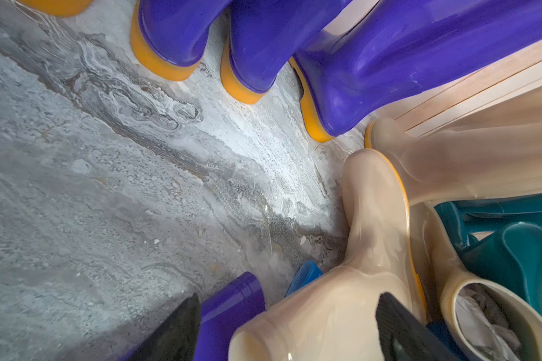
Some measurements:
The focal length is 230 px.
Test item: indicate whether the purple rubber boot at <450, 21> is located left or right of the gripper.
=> Looks like right.
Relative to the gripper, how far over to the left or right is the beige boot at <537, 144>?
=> From here, 27.5 centimeters to the right.
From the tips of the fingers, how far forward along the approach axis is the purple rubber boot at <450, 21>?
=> That'd be 20.1 centimeters.
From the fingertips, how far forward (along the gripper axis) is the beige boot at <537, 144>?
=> The beige boot at <537, 144>: 17.4 centimeters.
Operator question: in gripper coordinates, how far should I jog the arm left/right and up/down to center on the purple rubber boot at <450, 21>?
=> Shift 16.0 centimeters to the right and 11.6 centimeters up.
